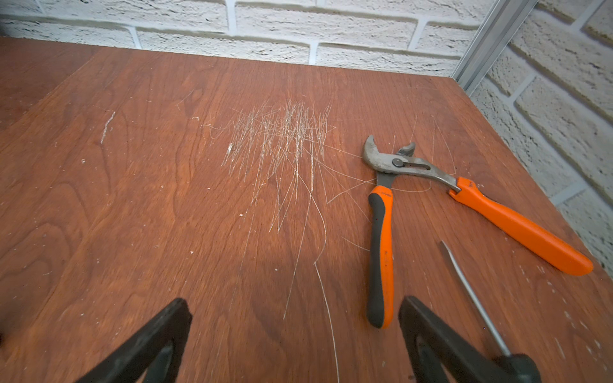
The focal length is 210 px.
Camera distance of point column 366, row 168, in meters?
About 0.225 m.
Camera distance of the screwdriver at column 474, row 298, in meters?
About 0.157 m.
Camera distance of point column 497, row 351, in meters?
About 0.143 m.
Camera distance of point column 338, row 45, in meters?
About 0.375 m.
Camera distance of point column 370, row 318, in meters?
About 0.141 m.
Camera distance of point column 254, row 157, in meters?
About 0.223 m.
